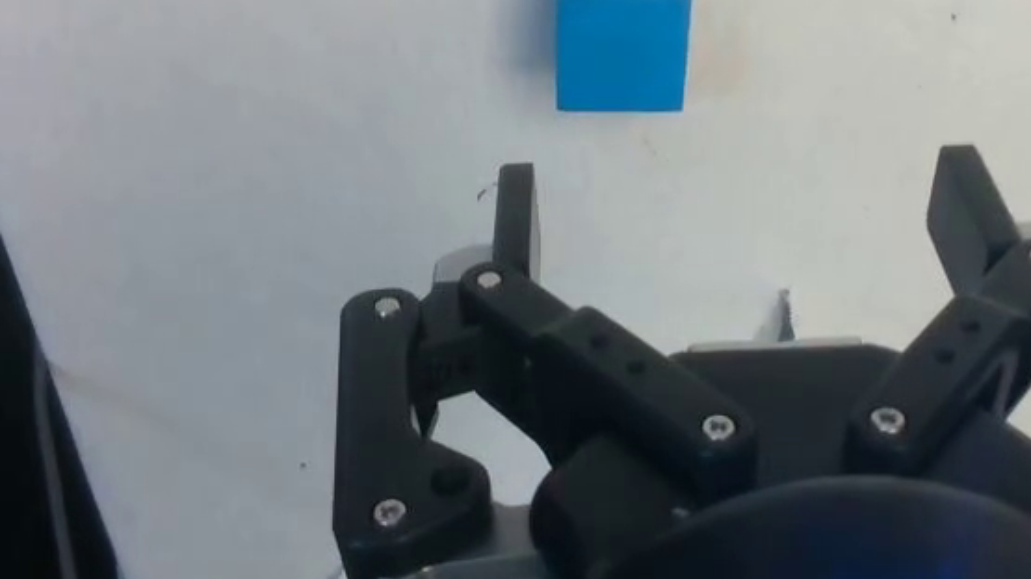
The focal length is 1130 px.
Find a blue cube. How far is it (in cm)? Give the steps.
Position in the image: (623, 28)
Opposite edges: (554, 27), (690, 27)
Apparent span = 690 − 554 = 136 px
True span ≈ 5.1 cm
Depth = focal length × true span ÷ apparent span = 1130 × 5.1 ÷ 136 = 42.4 cm
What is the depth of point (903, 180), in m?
0.53
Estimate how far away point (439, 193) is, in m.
0.53
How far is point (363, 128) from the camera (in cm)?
50.6
